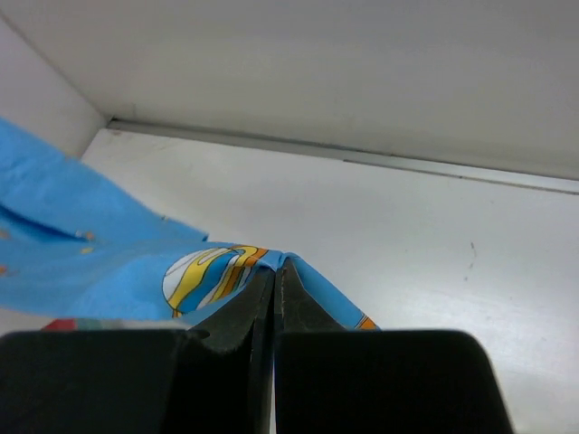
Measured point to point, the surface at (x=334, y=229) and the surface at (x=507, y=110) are 302 mm apart.
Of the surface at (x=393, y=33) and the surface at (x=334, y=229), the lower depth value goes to the surface at (x=393, y=33).
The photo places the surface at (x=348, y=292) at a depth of 543 mm.
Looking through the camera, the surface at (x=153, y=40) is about 583 mm away.
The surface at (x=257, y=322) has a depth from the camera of 83 mm.
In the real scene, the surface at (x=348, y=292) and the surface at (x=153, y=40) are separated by 515 mm, point to point.
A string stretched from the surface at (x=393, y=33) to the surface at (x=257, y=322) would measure 461 mm.
